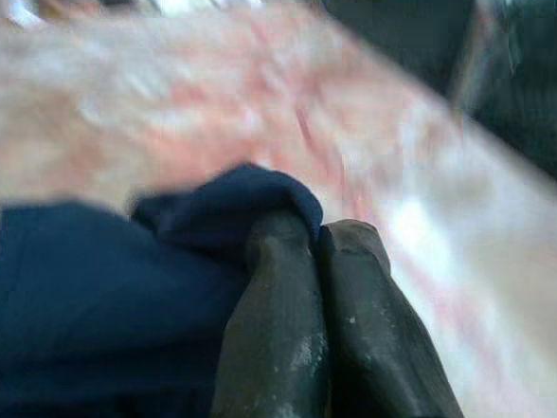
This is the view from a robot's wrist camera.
range to the spot at (300,70): 0.40 metres
the spot at (154,99) z-depth: 0.38 metres
camera-to-spot at (206,143) distance: 0.32 metres
